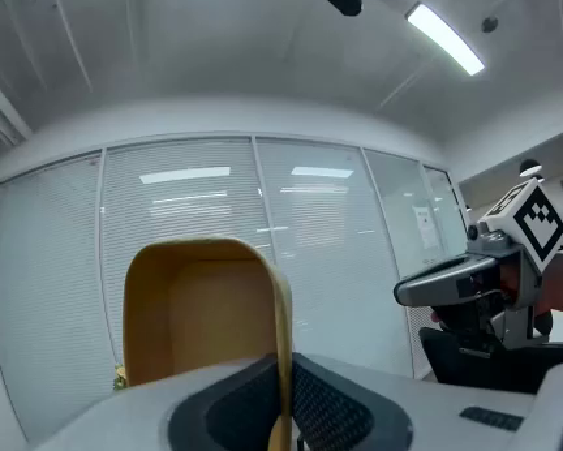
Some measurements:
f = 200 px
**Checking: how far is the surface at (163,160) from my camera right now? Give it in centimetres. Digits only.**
121

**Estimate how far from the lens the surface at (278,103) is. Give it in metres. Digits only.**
1.68

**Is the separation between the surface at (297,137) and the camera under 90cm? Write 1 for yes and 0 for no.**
0

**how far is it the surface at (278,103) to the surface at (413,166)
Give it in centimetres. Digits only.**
166

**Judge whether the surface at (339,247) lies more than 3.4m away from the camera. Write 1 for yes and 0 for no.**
0

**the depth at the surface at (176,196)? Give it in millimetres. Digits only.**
1163

